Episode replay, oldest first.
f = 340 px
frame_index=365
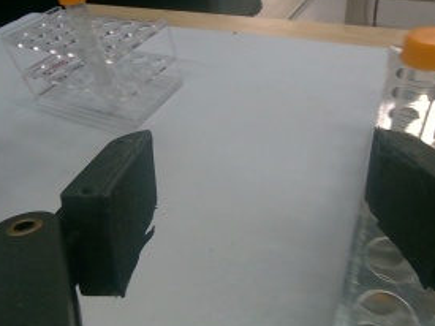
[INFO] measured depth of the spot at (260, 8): 2076 mm.
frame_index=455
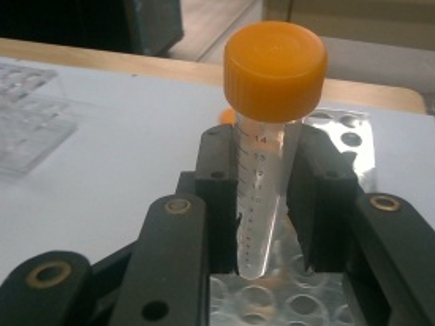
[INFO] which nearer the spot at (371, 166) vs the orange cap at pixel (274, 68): The orange cap at pixel (274, 68).
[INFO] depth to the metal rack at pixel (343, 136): 252 mm.
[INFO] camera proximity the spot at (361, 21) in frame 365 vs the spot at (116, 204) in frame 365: The spot at (116, 204) in frame 365.
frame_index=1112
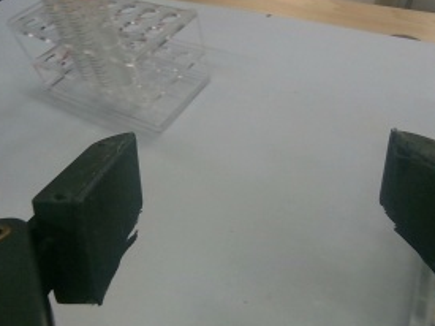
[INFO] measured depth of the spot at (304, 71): 327 mm.
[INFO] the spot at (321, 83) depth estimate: 312 mm.
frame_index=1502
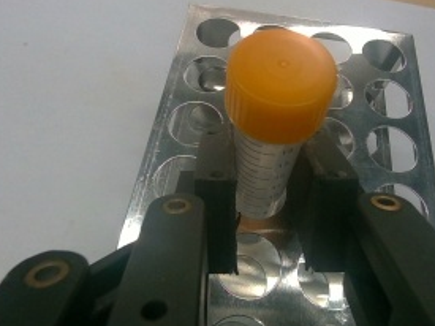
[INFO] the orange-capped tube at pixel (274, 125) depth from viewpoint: 61 mm.
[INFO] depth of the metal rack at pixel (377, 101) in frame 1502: 129 mm.
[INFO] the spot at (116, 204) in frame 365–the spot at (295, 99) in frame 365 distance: 285 mm.
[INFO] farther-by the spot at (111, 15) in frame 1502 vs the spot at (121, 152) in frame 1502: 52 mm.
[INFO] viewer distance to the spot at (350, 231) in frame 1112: 217 mm.
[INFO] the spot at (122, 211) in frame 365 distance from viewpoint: 79 mm.
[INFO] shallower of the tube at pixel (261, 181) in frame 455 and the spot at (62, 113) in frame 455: The tube at pixel (261, 181) in frame 455.
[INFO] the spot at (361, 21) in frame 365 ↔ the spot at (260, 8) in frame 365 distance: 807 mm.
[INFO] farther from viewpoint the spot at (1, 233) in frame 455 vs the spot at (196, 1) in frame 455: The spot at (196, 1) in frame 455.
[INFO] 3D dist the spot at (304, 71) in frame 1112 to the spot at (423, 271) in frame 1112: 206 mm.
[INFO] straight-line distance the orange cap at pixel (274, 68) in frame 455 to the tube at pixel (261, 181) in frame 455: 38 mm.
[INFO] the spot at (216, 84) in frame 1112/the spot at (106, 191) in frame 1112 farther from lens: The spot at (216, 84) in frame 1112.
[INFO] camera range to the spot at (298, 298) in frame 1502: 97 mm.
